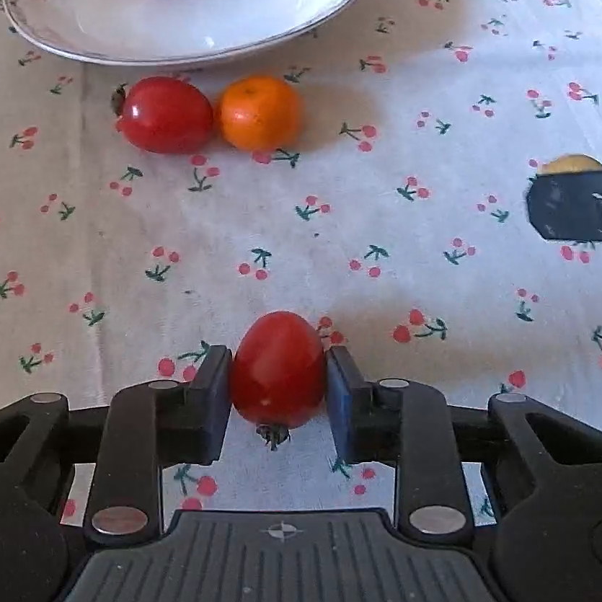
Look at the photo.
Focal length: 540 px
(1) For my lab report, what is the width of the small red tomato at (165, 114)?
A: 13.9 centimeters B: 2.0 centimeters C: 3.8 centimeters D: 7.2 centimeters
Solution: C
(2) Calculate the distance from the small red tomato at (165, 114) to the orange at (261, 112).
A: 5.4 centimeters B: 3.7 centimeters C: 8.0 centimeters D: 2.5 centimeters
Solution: B
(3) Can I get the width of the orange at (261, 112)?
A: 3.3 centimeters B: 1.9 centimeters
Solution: A
